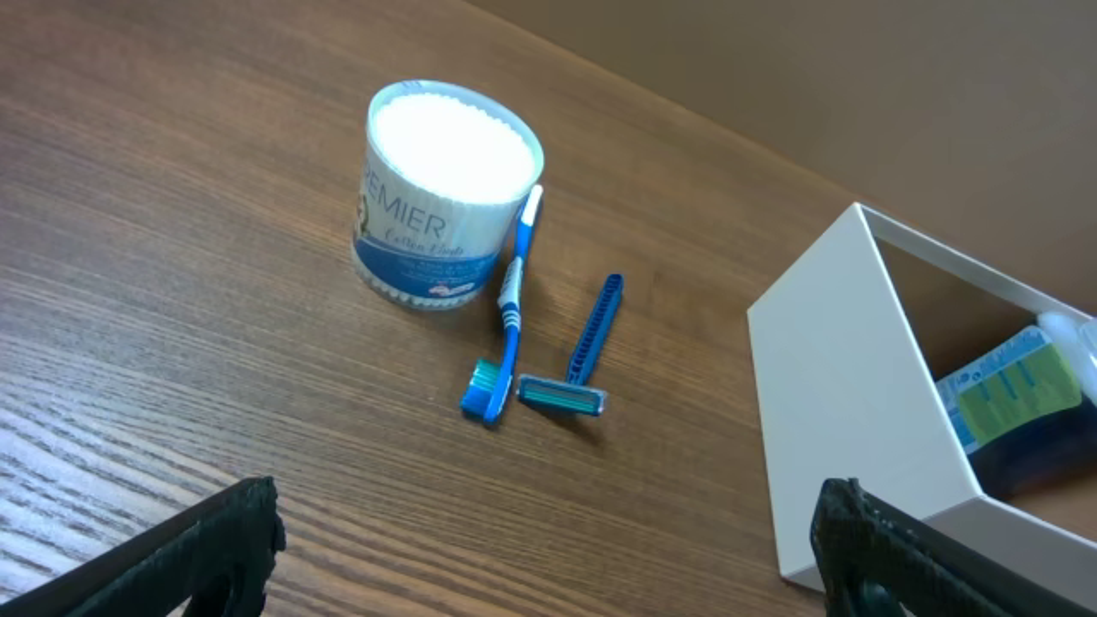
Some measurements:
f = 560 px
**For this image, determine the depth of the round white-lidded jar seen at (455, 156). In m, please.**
Approx. 0.247 m

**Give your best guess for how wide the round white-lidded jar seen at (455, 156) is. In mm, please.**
Approx. 68 mm

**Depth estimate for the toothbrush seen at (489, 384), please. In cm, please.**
Approx. 25.9 cm

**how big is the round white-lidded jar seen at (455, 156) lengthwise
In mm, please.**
Approx. 107 mm

